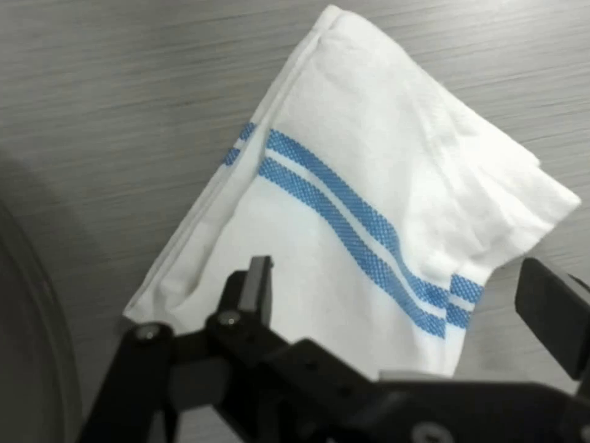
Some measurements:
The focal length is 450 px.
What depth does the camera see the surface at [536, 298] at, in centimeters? 14.6 cm
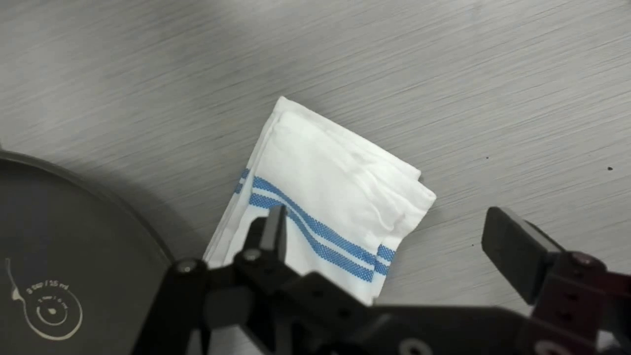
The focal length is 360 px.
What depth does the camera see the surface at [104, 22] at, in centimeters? 29.0 cm
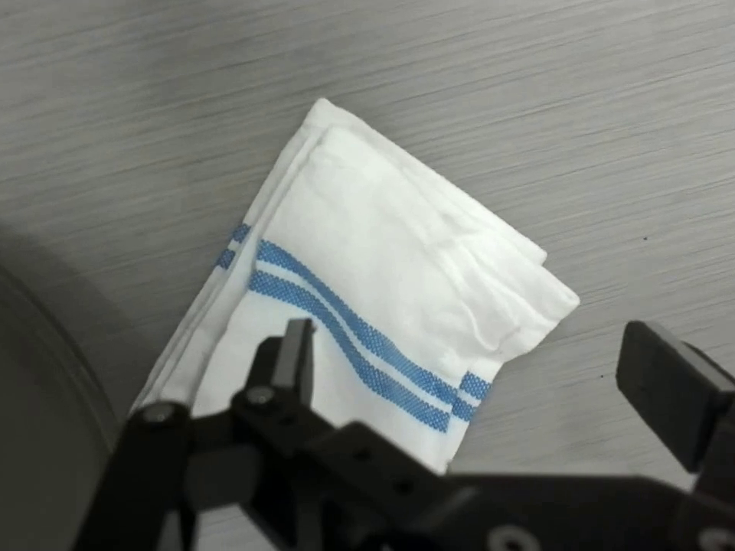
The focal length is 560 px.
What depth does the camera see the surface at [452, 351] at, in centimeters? 27.2 cm
